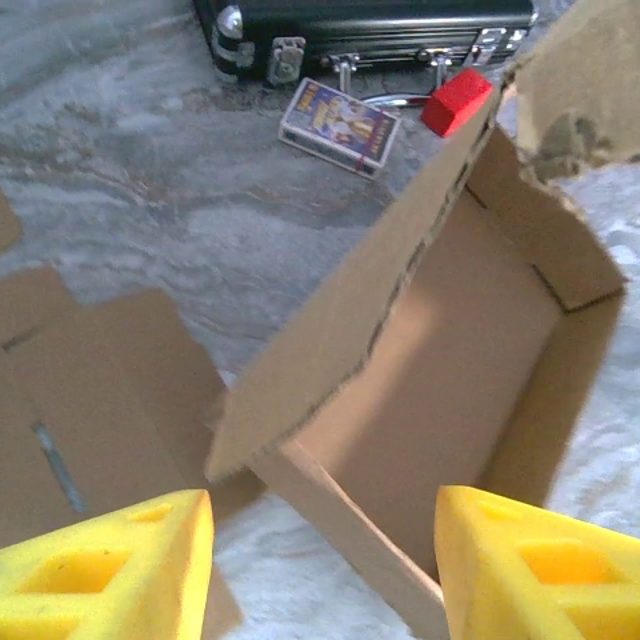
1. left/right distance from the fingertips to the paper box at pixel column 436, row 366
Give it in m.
right 0.079 m
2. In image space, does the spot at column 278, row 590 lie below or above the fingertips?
below
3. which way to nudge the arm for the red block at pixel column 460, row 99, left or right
right
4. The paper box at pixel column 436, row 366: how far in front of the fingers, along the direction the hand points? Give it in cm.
24.2 cm
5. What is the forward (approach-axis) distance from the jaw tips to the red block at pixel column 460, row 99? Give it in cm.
42.1 cm
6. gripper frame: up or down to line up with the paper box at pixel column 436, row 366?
down
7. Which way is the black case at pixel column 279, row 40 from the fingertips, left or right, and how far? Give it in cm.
left 3.3 cm
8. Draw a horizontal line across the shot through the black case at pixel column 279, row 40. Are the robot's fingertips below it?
yes
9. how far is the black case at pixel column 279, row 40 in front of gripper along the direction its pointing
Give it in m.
0.386 m
